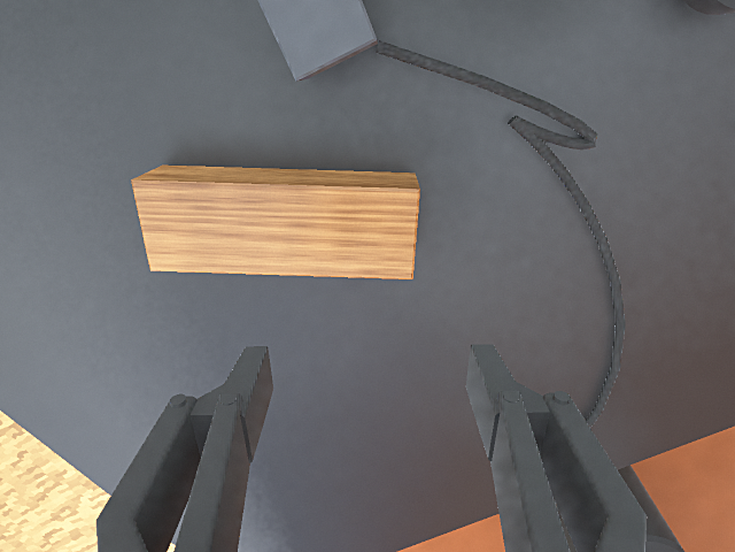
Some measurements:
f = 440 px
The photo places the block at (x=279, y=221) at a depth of 0.212m.
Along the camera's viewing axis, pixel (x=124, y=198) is 0.246m out.
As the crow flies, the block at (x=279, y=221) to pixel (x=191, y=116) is 0.075m.
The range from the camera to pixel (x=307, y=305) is 0.273m.
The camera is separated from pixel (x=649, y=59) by 0.209m.
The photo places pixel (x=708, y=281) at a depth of 0.259m.
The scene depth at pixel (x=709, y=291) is 0.262m.
